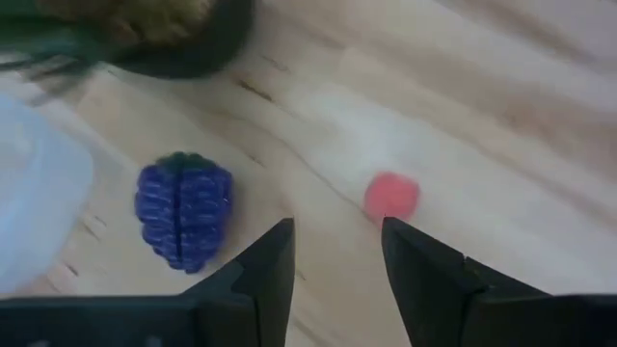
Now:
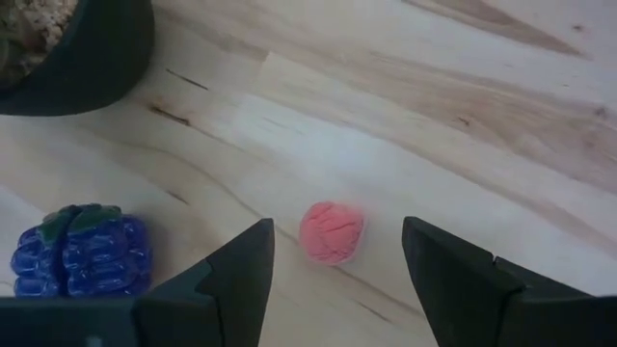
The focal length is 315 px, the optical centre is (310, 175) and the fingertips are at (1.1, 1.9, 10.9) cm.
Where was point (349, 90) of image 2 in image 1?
[412, 84]
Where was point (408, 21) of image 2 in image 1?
[471, 32]
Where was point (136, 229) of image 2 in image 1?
[227, 179]
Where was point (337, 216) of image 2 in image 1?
[395, 187]
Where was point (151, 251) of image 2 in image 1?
[232, 201]
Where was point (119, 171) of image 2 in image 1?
[205, 133]
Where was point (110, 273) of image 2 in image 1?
[208, 210]
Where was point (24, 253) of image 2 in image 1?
[150, 182]
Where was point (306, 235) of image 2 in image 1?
[368, 201]
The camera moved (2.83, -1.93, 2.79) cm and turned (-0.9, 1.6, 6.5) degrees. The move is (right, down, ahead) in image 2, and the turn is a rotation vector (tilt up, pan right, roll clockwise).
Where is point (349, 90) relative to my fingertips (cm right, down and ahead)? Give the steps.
In image 1: (412, 84)
Lens distortion: small
Corrected for the turn = (412, 84) rotated by (0.9, -1.6, -6.5) degrees = (392, 69)
Shift in x = 392 - 349 = 43 px
Pixels from centre = 392 - 310 = 82 px
Depth = (focal length × move right - pixels from centre × move ahead) / shift = (315 × 2.83 - 82 × 2.79) / 43 = (891.45 - 228.78) / 43 = 662.67 / 43 = 15.4 cm
Right of the camera = (x - centre x) × depth / focal length = (349 - 310) × 15.4 / 315 = 1.9 cm
Down from the camera = (y - centre y) × depth / focal length = (90 - 175) × 15.4 / 315 = -4.2 cm
Offset = (right, down, depth) - fingertips = (1.9, -4.2, 15.4) - (1.1, 1.9, 10.9) = (0.8, -6.1, 4.5) cm
If I closed now, would that point be between the fingertips? no
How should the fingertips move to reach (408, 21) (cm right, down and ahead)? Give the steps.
In image 1: (471, 32)
Lens distortion: small
Corrected for the turn = (471, 32) rotated by (0.9, -1.6, -6.5) degrees = (444, 11)
Shift in x = 444 - 408 = 36 px
Pixels from centre = 444 - 310 = 134 px
Depth = (focal length × move right - pixels from centre × move ahead) / shift = (315 × 2.83 - 134 × 2.79) / 36 = (891.45 - 373.86) / 36 = 517.59 / 36 = 14.4 cm
Right of the camera = (x - centre x) × depth / focal length = (408 - 310) × 14.4 / 315 = 4.5 cm
Down from the camera = (y - centre y) × depth / focal length = (21 - 175) × 14.4 / 315 = -7.0 cm
Offset = (right, down, depth) - fingertips = (4.5, -7.0, 14.4) - (1.1, 1.9, 10.9) = (3.4, -8.9, 3.5) cm
If I closed now, would that point be between the fingertips? no
